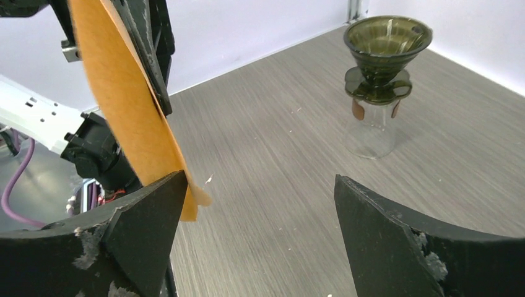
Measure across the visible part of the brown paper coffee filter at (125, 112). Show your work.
Actual size ≈ 2.0 cm
Opposite edges: (107, 122), (152, 99)
Size in pixels = √((152 - 107)² + (122 - 99)²) = 51 px
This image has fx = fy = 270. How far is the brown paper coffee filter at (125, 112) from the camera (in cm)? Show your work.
Distance from the camera = focal length · actual size / size in pixels = 270 · 2.0 / 51 = 10.6 cm
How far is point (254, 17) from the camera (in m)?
0.735
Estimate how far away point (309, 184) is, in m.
0.462
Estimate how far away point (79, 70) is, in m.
0.650
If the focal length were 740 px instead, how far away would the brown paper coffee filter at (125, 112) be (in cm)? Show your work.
Distance from the camera = focal length · actual size / size in pixels = 740 · 2.0 / 51 = 29.0 cm
